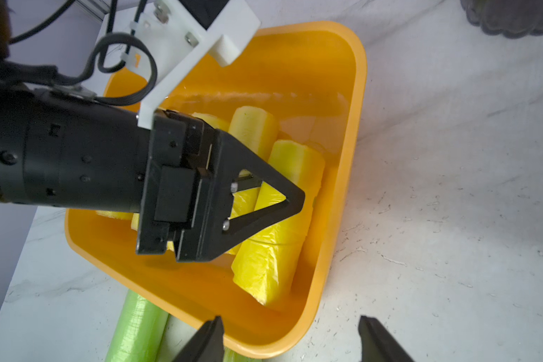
If the yellow roll at pixel <265, 262> and the green roll at pixel <138, 334> were packed in a box in reverse order from how the photo shows them, which side would the yellow roll at pixel <265, 262> be on, left or right? Answer in JSON.
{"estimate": "left"}
Horizontally speaking, is the green roll at pixel <138, 334> between the yellow roll at pixel <265, 262> and the left edge of the image? Answer in JSON.
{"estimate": "yes"}
